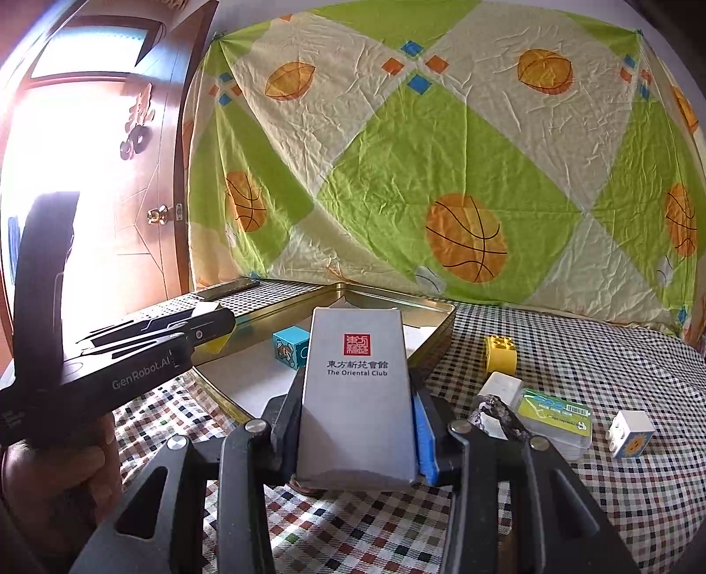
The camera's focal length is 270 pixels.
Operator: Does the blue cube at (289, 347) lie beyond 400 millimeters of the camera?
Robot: no
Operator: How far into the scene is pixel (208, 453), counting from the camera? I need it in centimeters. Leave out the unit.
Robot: 6.6
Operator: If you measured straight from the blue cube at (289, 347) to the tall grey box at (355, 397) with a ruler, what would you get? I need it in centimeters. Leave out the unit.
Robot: 19.0
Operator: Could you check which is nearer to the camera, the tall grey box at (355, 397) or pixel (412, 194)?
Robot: tall grey box at (355, 397)
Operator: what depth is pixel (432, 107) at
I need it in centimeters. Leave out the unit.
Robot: 39.4
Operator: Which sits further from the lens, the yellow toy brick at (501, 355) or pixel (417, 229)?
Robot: pixel (417, 229)
